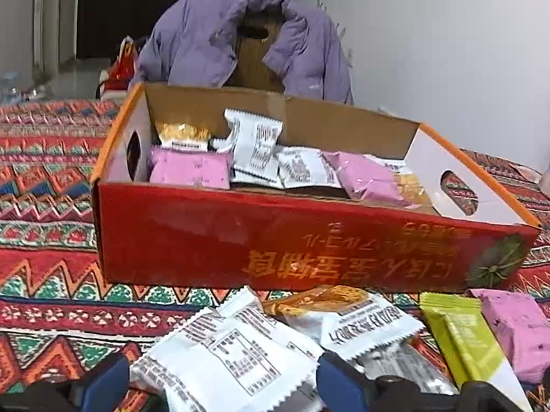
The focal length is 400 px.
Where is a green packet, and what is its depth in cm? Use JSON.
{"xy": [471, 349], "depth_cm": 20.3}
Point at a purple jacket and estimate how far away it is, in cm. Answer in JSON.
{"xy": [189, 49], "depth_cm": 100.6}
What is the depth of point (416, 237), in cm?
23.2
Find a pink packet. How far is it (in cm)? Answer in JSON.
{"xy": [201, 169], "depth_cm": 32.6}
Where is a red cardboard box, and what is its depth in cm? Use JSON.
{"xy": [157, 234], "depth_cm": 21.8}
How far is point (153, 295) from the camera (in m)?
0.24
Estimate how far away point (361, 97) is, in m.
1.54
